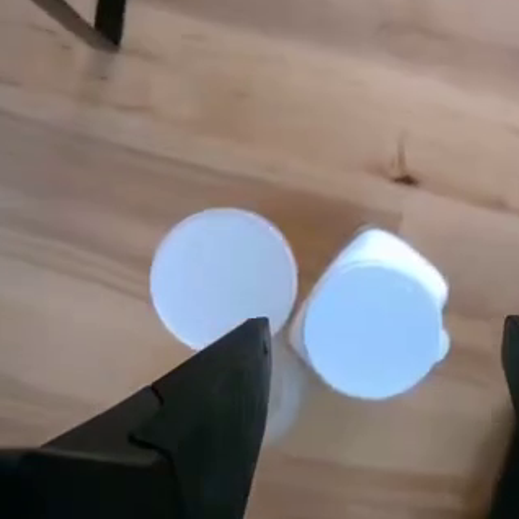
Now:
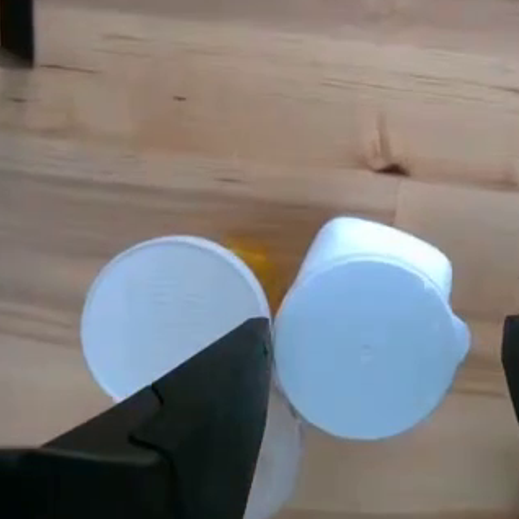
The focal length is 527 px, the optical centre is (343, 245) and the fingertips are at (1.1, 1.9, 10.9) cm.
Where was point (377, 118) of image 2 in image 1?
[398, 136]
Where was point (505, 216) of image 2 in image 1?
[492, 231]
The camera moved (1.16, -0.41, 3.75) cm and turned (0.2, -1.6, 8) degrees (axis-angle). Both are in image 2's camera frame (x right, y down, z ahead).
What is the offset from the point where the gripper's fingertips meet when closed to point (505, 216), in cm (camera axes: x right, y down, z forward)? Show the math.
In image 1: (492, 231)
Lens distortion: small
Corrected for the turn = (492, 231) rotated by (-0.2, 1.6, -8) degrees = (505, 211)
Parallax in y = 211 - 216 = -5 px, too small to triangulate
Depth by eye ≈ 18.7 cm
Right of the camera = (x - centre x) · depth / focal length = (505 - 343) · 18.7 / 527 = 5.7 cm
Down from the camera = (y - centre y) · depth / focal length = (216 - 245) · 18.7 / 527 = -1.0 cm
From the fingertips = (right, down, depth) - fingertips = (5.7, -1.0, 18.7) - (1.1, 1.9, 10.9) = (4.6, -2.9, 7.8) cm
Would closing now pinch that exact spot? no
